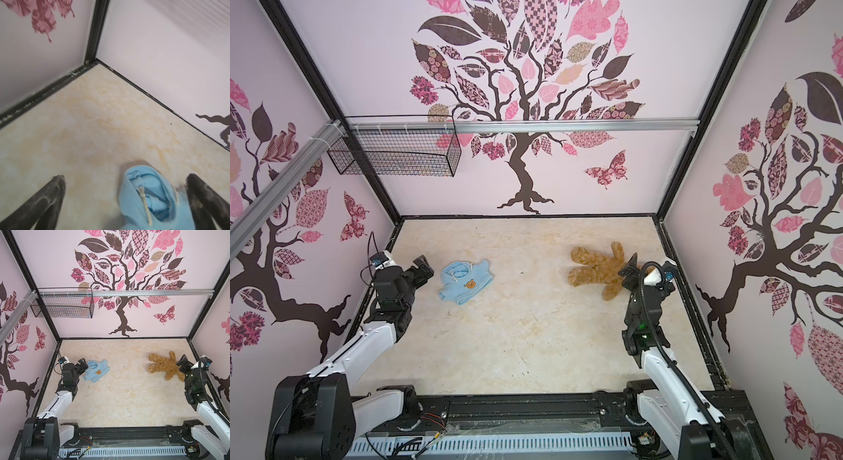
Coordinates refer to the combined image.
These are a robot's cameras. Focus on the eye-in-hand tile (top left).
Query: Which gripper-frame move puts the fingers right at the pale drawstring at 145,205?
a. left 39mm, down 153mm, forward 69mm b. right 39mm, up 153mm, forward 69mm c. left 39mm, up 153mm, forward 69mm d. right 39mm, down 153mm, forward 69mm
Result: d
